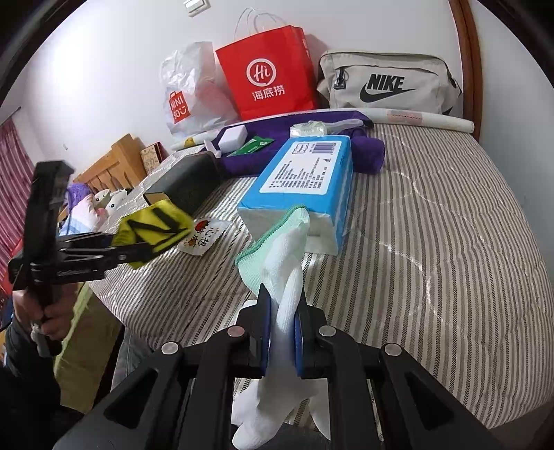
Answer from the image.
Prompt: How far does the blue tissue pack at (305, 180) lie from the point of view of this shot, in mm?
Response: It's roughly 192 mm from the lens.

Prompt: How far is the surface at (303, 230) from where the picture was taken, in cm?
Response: Its depth is about 13.0 cm.

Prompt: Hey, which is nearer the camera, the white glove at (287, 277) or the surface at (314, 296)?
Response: The white glove at (287, 277) is in front.

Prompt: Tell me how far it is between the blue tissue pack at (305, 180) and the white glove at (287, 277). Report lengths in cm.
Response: ~11.0 cm

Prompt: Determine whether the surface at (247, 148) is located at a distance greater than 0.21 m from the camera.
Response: Yes

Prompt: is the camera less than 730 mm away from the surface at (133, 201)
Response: Yes

